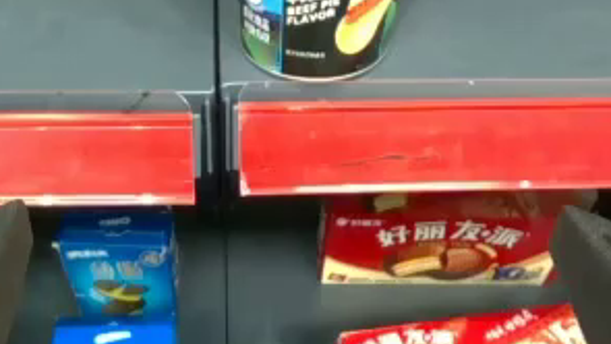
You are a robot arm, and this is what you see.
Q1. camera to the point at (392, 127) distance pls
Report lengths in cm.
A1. around 31.7 centimeters

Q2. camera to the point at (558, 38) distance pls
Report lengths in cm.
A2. around 34.2 centimeters

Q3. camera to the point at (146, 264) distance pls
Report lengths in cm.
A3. around 60.2 centimeters

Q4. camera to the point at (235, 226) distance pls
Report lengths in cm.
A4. around 77.6 centimeters

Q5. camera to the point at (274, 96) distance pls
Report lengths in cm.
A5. around 30.9 centimeters

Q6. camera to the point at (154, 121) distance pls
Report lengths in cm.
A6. around 29.7 centimeters

